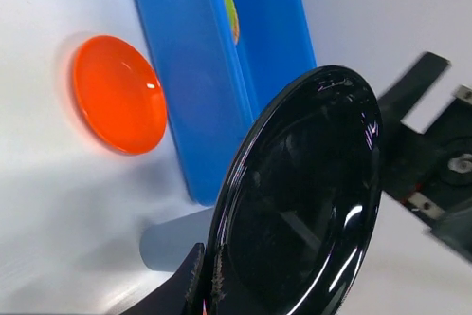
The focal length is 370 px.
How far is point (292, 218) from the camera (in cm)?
20.2
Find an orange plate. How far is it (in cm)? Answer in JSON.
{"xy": [117, 95], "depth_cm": 47.5}
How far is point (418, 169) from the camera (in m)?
0.274
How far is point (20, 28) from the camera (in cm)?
38.1
